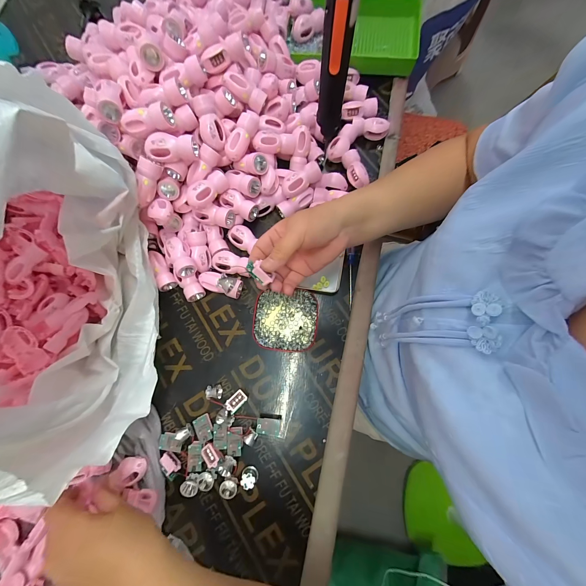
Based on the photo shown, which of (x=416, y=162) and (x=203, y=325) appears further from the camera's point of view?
(x=203, y=325)

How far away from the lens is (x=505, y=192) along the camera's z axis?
21.1 cm

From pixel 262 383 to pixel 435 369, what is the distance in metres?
0.248

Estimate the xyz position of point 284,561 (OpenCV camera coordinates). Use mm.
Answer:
(-11, 356, 335)

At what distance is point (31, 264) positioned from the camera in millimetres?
350

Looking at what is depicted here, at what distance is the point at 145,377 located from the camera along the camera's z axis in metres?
0.360

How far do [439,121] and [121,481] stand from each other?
114.5 centimetres

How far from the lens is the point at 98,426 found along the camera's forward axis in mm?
312

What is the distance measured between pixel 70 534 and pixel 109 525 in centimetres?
3.2

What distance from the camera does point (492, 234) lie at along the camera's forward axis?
0.212 metres

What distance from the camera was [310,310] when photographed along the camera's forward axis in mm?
403

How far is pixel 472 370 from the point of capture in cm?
20.3

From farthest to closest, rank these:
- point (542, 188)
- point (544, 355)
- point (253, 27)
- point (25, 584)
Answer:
point (253, 27), point (25, 584), point (542, 188), point (544, 355)

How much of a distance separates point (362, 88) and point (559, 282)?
0.463 meters

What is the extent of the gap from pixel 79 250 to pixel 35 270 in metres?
0.110

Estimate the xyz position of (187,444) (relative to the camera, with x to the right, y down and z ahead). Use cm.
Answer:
(-15.5, 22.1, 37.1)

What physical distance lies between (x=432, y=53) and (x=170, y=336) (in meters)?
1.119

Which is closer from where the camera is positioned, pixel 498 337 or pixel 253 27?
pixel 498 337

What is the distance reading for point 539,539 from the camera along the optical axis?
0.145 m

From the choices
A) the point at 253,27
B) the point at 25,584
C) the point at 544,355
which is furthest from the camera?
the point at 253,27

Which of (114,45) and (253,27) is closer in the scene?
(114,45)

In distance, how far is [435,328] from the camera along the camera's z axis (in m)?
0.230

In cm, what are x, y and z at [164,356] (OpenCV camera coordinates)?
(-20.3, 10.1, 39.9)
